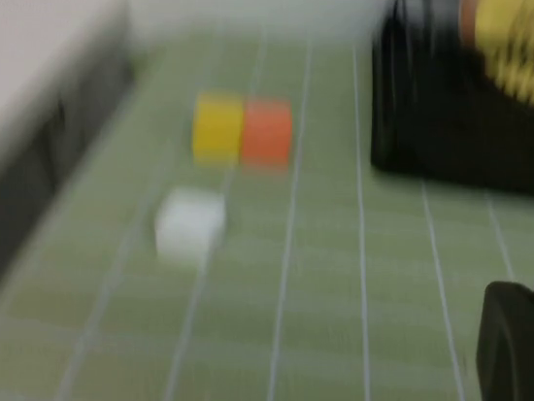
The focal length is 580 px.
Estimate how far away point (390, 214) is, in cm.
41.7
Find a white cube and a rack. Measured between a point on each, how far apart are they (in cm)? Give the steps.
White cube: pixel (189, 222), depth ~ 35.1 cm
Rack: pixel (450, 143), depth ~ 44.1 cm
Difference across the image ~ 18.6 cm
Depth difference = 44.1 - 35.1 = 9.0 cm
Straight-line distance = sqrt(difference across the image**2 + depth difference**2) = sqrt(18.6**2 + 9.0**2) = 20.7 cm
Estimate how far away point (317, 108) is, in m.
0.533
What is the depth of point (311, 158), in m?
0.464
